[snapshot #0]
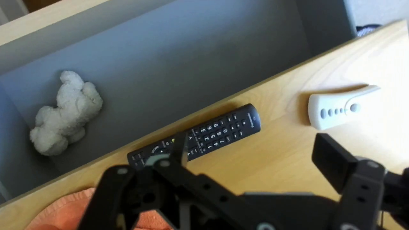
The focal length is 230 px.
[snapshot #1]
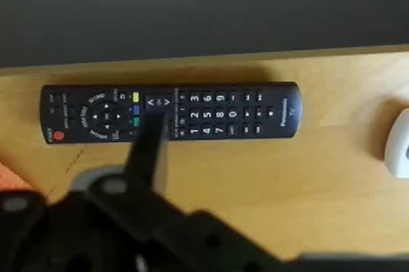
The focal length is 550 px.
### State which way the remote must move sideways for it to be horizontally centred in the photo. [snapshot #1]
Right.

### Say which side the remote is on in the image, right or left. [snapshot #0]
Right.

